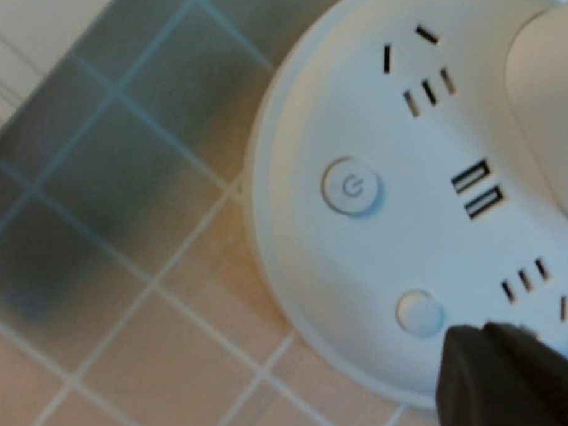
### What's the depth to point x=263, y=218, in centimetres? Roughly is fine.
Around 16 centimetres

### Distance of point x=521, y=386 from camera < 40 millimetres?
No

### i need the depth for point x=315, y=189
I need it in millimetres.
Around 156 millimetres

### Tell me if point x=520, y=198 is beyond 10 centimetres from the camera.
Yes

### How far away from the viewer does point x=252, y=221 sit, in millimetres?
Around 162 millimetres

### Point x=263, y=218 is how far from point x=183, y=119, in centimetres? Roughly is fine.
Around 5 centimetres

